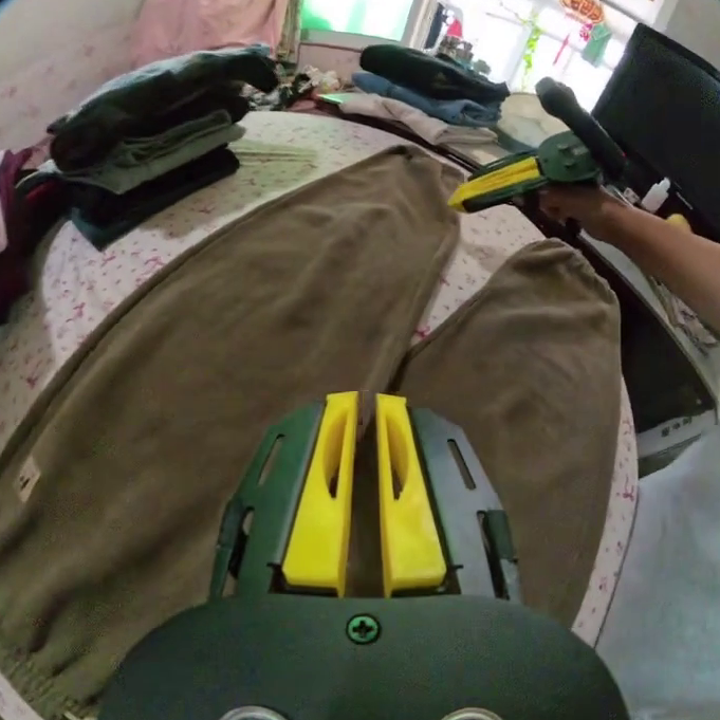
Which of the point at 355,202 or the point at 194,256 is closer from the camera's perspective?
the point at 194,256

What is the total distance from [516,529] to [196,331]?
13.29 inches

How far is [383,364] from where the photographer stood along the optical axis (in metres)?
0.262

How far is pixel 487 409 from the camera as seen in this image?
260 mm

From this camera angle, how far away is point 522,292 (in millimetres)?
364

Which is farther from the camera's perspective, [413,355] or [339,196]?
[339,196]

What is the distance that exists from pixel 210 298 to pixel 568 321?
1.453ft

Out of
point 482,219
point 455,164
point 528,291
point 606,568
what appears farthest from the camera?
point 455,164

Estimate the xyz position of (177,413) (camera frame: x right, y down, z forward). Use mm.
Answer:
(-150, 40, 214)

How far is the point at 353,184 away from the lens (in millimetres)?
424

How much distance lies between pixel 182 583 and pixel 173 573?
12mm

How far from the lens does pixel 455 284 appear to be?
35.2 cm

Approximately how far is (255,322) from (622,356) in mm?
526

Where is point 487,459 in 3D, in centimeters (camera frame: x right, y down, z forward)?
(11.2, 8.4, 23.4)

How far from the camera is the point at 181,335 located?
0.819ft

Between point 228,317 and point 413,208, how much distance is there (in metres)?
0.303

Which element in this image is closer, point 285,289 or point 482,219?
point 285,289

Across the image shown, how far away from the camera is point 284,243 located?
0.334 meters

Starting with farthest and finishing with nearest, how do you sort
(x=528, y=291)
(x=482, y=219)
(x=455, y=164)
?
(x=455, y=164), (x=482, y=219), (x=528, y=291)

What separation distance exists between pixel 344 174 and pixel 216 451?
17.37 inches

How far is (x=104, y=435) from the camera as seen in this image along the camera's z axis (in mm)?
188

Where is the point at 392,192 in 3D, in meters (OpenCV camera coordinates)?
(0.048, -0.256, 0.420)

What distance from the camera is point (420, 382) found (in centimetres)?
26.2
